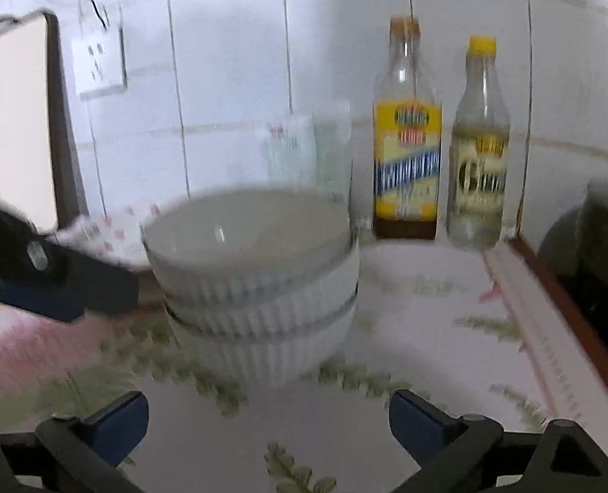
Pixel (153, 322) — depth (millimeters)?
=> That's 317 mm.
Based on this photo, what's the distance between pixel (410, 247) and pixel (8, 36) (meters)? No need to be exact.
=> About 0.65 m, straight-line.
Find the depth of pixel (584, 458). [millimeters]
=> The camera is 63 mm from pixel (584, 458).
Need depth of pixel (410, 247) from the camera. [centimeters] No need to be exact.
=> That's 45 cm.
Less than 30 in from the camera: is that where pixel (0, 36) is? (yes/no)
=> yes
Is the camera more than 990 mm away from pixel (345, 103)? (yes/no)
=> no
